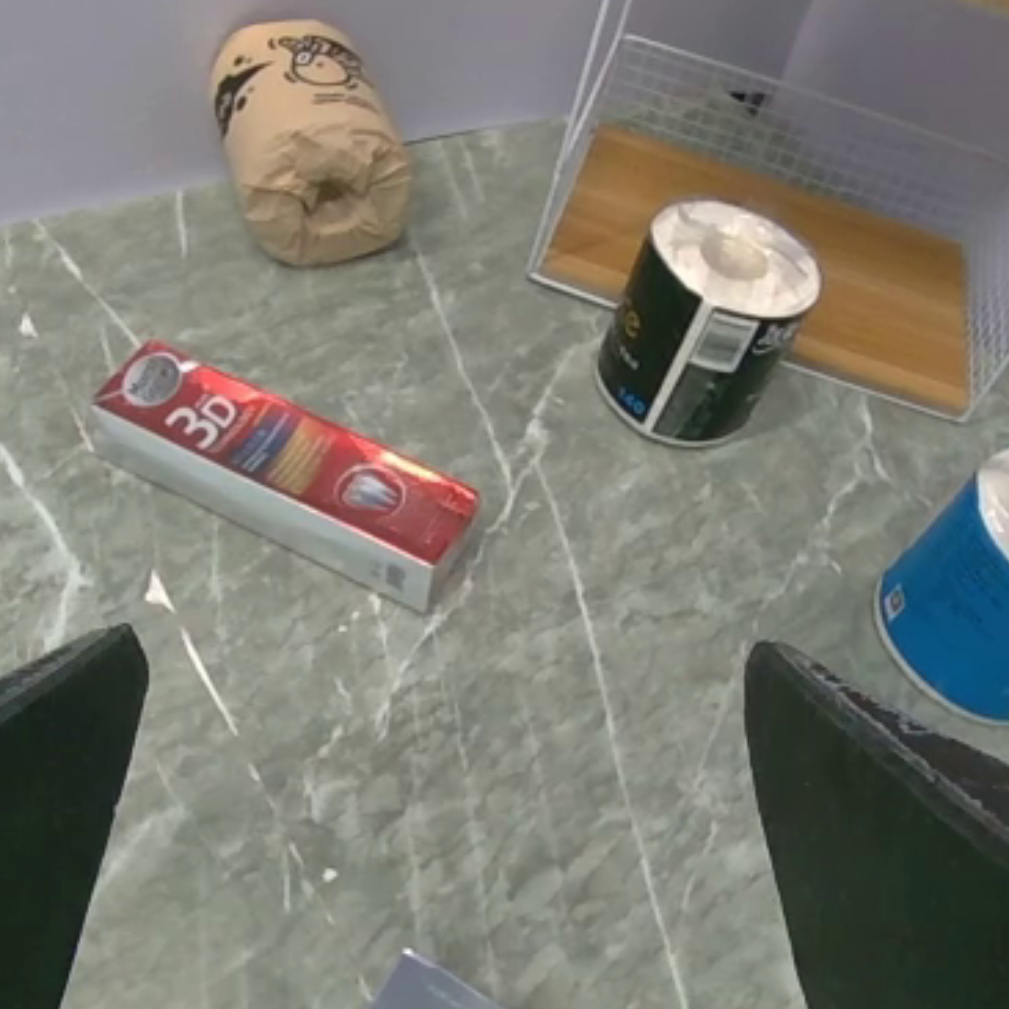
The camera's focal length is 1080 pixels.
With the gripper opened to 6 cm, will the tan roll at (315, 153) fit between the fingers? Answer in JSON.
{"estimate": false}
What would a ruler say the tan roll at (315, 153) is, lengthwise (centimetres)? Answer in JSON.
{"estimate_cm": 14.1}
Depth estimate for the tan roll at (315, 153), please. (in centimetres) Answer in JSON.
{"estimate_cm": 60.3}
